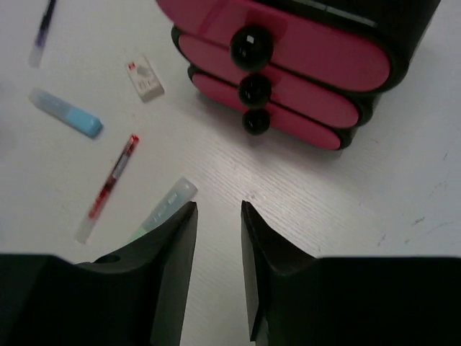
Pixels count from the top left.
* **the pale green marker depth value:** 0.33 m
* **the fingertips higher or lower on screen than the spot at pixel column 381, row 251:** Higher
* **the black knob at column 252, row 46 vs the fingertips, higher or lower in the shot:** Higher
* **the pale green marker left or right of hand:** Left
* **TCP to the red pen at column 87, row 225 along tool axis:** 0.09 m
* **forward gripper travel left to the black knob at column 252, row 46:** 0.11 m
